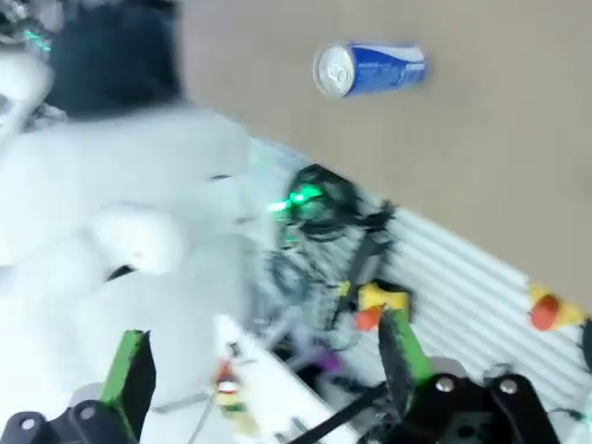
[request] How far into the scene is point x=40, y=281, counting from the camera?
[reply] The z-distance from the camera to point x=40, y=281 is 60.0 cm.
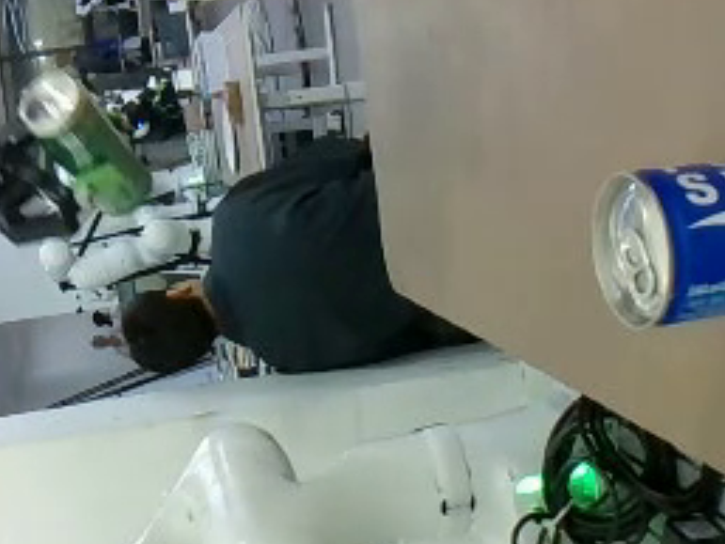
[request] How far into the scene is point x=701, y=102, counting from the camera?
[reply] The z-distance from the camera to point x=701, y=102 is 50.3 cm.
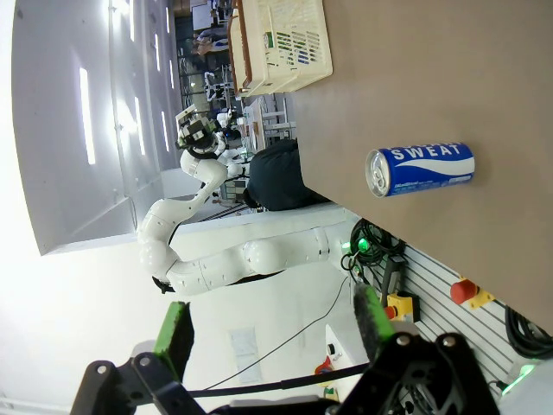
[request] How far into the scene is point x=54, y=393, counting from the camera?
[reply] The z-distance from the camera to point x=54, y=393 is 194.2 cm.
